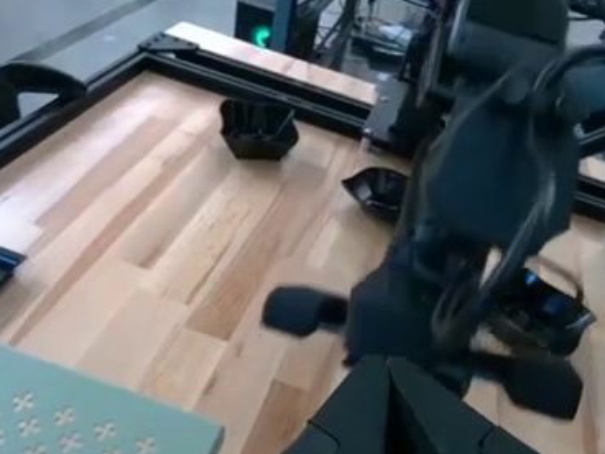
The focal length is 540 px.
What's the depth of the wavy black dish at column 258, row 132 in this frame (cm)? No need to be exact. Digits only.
60
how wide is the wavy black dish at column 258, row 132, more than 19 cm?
nope
